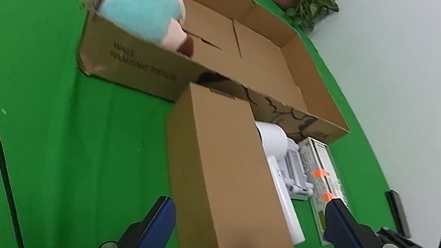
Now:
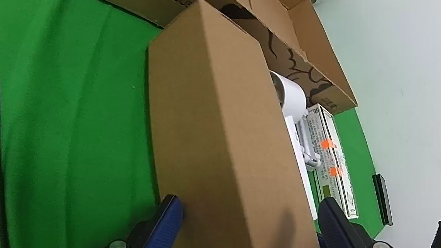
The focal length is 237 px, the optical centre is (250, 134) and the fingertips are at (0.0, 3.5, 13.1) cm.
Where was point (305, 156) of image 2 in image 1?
[294, 187]
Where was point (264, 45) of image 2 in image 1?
[246, 99]
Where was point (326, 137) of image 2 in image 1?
[318, 167]
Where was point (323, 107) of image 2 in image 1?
[315, 139]
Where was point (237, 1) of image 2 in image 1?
[210, 69]
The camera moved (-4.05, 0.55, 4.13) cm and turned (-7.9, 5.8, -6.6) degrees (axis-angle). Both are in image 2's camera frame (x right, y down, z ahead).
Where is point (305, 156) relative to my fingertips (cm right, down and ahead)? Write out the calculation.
Same point in image 1: (294, 187)
Lens distortion: small
Without the rotation = (294, 187) rotated by (7.9, -5.8, 6.6) degrees = (265, 156)
Shift in x = 265 - 305 = -40 px
Pixels from centre = 265 - 250 = 15 px
Depth = (focal length · move right - pixels from centre · move ahead) / shift = (237 · (-4.05) - 15 · 4.13) / (-40) = (-959.85 - 61.95) / (-40) = -1021.8 / (-40) = 25.5 cm
Right of the camera = (x - centre x) · depth / focal length = (305 - 250) · 25.5 / 237 = 5.9 cm
Down from the camera = (y - centre y) · depth / focal length = (156 - 134) · 25.5 / 237 = 2.4 cm
Offset = (right, down, depth) - fingertips = (5.9, 2.4, 25.5) - (0.0, 3.5, 13.1) = (5.9, -1.1, 12.4) cm
Between the fingers? no
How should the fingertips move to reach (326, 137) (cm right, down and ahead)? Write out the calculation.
Same point in image 1: (318, 167)
Lens distortion: small
Without the rotation = (318, 167) rotated by (7.9, -5.8, 6.6) degrees = (290, 140)
Shift in x = 290 - 326 = -36 px
Pixels from centre = 290 - 250 = 40 px
Depth = (focal length · move right - pixels from centre · move ahead) / shift = (237 · (-4.05) - 40 · 4.13) / (-36) = (-959.85 - 165.2) / (-36) = -1125.05 / (-36) = 31.3 cm
Right of the camera ≈ 10.5 cm
Down from the camera ≈ 0.4 cm
Offset = (right, down, depth) - fingertips = (10.5, 0.4, 31.3) - (0.0, 3.5, 13.1) = (10.5, -3.1, 18.2) cm
Between the fingers? no
